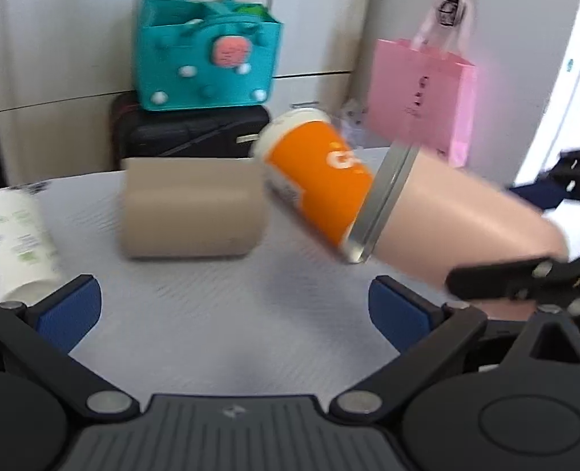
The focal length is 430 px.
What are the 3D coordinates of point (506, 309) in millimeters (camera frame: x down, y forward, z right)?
(36, 176, 100)

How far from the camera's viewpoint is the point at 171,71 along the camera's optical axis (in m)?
0.750

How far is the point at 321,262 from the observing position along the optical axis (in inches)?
13.91

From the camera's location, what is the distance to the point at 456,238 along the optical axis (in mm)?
188

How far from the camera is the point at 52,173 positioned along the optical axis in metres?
0.928

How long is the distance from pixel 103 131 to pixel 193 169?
76.7cm

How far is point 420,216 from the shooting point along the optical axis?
0.192 metres

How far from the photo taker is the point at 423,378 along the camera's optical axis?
69mm

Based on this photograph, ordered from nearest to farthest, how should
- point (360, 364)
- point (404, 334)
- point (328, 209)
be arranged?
point (404, 334), point (360, 364), point (328, 209)

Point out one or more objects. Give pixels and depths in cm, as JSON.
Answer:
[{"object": "table", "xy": [203, 318], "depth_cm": 28.8}]

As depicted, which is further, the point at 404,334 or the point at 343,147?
the point at 343,147

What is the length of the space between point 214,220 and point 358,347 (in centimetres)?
13.7

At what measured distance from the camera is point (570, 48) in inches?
25.98

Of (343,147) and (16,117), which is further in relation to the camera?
(16,117)

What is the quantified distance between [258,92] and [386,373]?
2.881 ft

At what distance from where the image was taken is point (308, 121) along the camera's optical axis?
0.377 meters

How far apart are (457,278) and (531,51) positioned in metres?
0.804

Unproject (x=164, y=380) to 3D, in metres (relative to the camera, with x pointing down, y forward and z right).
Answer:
(0.091, 0.245, -0.074)
